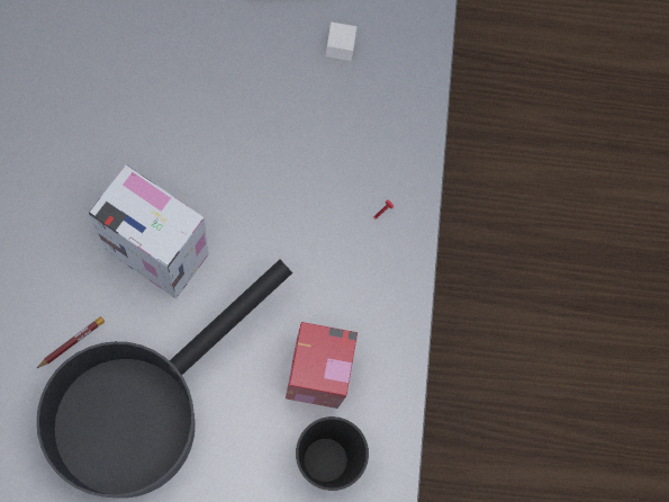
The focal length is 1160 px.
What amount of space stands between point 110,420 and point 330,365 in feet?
0.92

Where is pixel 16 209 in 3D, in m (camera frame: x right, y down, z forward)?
(-0.385, -0.050, 1.410)

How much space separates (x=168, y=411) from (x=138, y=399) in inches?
1.47

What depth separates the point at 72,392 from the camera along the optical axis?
4.456 feet

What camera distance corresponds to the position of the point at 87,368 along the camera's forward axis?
1357 millimetres

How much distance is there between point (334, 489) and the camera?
4.099 feet

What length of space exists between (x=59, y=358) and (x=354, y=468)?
0.37 m

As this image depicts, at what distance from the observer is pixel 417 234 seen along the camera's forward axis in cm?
144.2

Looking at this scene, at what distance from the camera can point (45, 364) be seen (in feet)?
4.47

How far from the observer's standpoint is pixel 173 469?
4.137 ft

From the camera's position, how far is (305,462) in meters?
1.36

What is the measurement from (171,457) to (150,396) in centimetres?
7.6

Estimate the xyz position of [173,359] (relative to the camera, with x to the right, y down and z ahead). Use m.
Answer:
(-0.178, 0.120, 1.288)

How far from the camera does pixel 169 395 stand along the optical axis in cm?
136.6

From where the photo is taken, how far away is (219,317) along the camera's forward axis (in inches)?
50.77

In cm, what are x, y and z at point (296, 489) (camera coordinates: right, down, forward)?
(-4.5, 27.9, 135.4)
